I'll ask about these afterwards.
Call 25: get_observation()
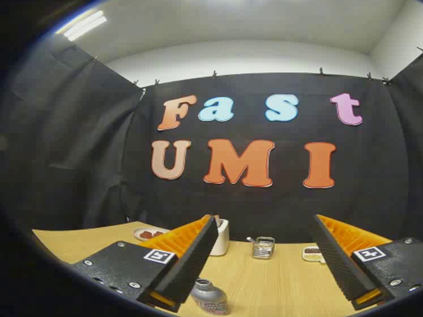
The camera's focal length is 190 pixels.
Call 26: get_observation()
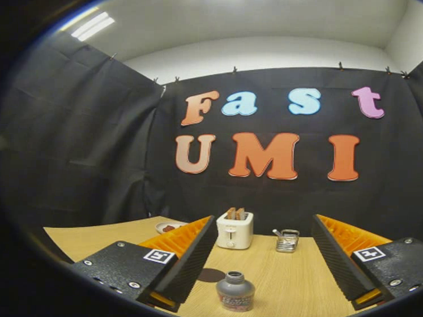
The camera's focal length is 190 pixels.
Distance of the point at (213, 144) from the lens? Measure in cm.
100.5
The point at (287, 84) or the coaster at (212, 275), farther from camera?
point at (287, 84)
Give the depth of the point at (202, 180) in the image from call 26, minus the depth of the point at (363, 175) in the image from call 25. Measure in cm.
33.8
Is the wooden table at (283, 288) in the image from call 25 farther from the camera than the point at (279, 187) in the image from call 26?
no
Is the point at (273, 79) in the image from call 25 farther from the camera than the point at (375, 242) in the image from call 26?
yes
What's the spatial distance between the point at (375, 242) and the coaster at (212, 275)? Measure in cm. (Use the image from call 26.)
54.5
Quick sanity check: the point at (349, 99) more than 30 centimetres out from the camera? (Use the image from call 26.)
yes
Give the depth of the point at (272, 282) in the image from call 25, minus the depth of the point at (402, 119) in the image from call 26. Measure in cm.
-9.6
